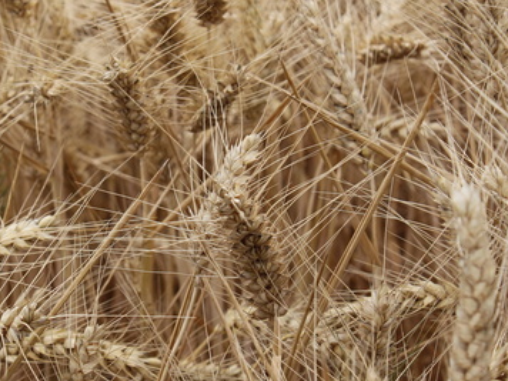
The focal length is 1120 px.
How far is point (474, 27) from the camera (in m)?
0.56
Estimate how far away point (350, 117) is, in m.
0.55
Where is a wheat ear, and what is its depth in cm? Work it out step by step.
Location: (249, 231)
Edge pixels: (229, 150), (270, 317)
Apparent size = sqrt((270 - 229)^2 + (317 - 150)^2) = 172 px
Actual size ≈ 7.5 cm
Distance = focal length * actual size / apparent size = 1120 * 7.5 / 172 = 48.8 cm
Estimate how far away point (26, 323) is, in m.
0.50
